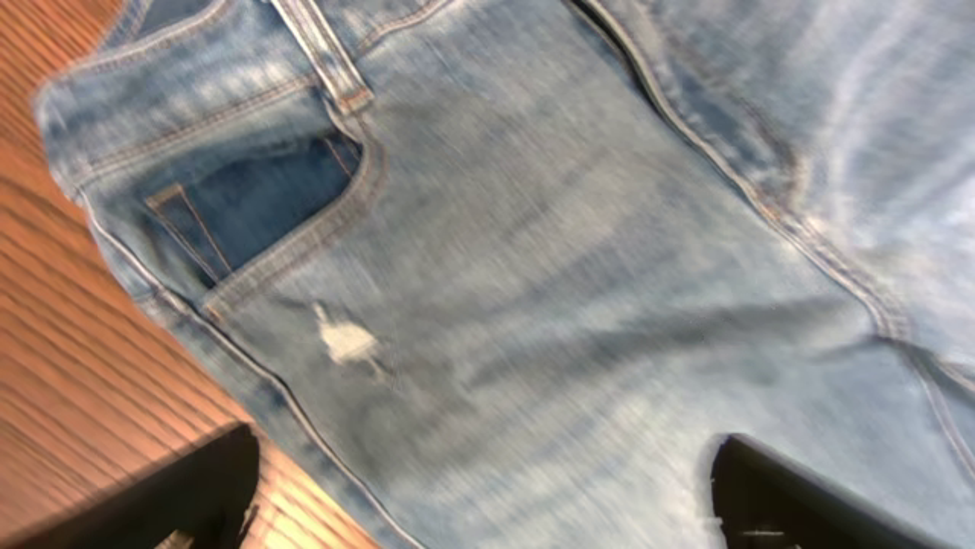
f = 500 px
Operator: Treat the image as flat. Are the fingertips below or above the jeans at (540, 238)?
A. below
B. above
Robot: A.
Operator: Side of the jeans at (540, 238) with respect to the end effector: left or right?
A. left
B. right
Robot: B.
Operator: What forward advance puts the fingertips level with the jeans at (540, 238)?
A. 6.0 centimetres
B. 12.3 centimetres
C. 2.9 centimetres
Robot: B.
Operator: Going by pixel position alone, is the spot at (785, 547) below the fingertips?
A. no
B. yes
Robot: B.
